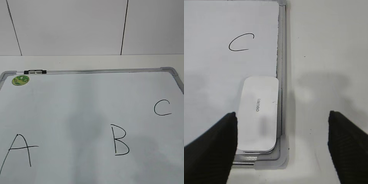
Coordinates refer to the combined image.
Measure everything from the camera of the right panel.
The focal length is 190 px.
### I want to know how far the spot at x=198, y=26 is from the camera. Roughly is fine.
around 0.47 metres

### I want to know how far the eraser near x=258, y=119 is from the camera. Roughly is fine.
around 0.29 metres

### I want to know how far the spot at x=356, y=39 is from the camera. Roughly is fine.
around 0.44 metres

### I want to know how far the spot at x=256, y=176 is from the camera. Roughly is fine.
around 0.29 metres

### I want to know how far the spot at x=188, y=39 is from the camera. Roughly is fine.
around 0.44 metres

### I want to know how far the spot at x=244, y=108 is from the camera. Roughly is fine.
around 0.30 metres

